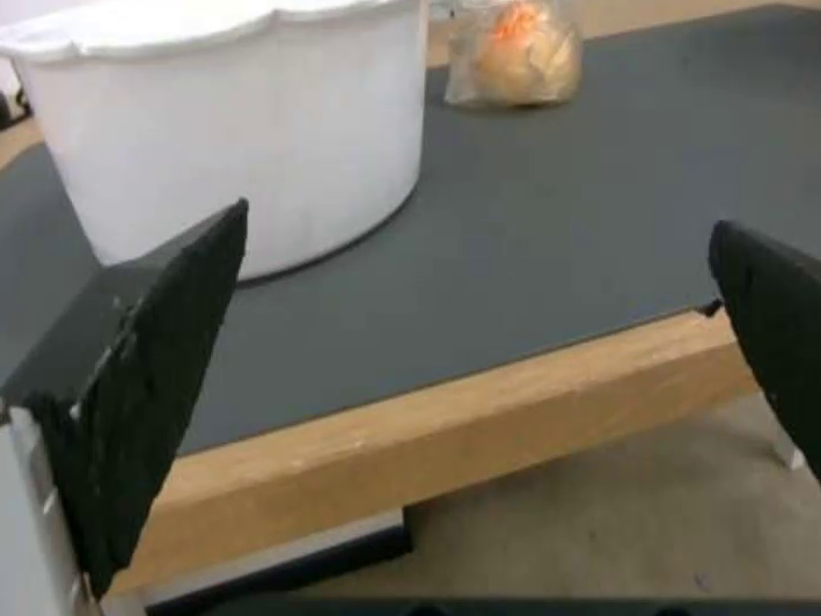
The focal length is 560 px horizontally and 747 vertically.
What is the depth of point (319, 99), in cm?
25.2
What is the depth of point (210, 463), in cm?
19.4
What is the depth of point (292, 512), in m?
0.19
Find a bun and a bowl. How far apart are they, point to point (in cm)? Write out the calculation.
Bun: at (514, 50), depth ~ 42.2 cm
Bowl: at (224, 109), depth ~ 23.9 cm
Gap across the image ~ 16.3 cm
Depth gap = 42.2 - 23.9 = 18.3 cm
Straight-line distance = sqrt(gap across the image**2 + depth gap**2) = sqrt(16.3**2 + 18.3**2) = 24.5 cm
